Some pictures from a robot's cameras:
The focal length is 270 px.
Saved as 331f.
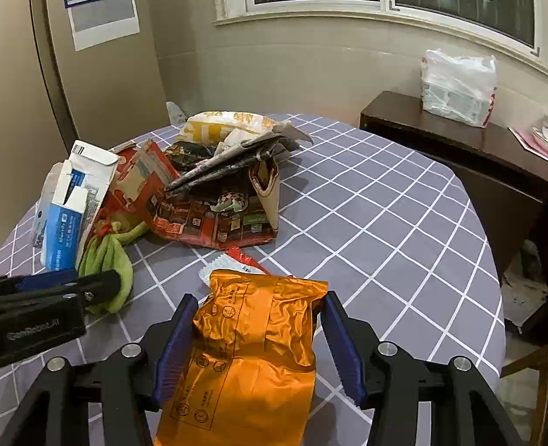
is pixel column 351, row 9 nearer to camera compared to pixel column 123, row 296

nope

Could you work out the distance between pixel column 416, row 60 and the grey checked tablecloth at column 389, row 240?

37.2 in

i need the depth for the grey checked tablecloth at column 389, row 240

8.0 in

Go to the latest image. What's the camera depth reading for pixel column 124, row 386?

2.1 in

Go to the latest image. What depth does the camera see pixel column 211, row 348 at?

3.9 in

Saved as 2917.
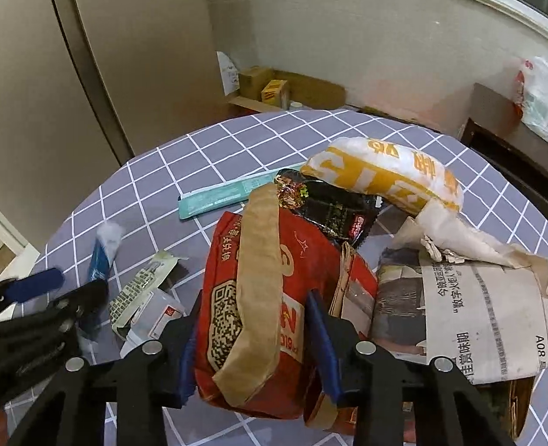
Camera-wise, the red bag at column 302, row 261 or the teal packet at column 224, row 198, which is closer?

the red bag

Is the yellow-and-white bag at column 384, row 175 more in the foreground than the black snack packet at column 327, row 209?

yep

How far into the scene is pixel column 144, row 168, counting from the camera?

10.0 in

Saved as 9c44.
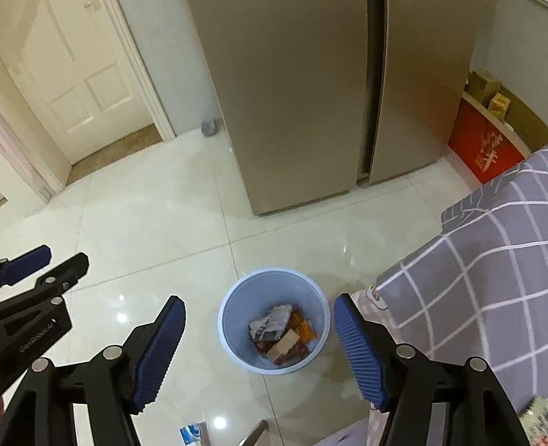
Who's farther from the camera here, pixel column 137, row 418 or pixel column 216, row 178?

pixel column 216, row 178

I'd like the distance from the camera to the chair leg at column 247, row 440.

17.2 in

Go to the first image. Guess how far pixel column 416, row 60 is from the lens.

30.1 in

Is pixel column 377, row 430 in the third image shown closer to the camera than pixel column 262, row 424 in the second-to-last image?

nope

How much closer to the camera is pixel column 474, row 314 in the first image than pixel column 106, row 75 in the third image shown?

40.2 in

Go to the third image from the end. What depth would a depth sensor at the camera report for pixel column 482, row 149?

20.0 in

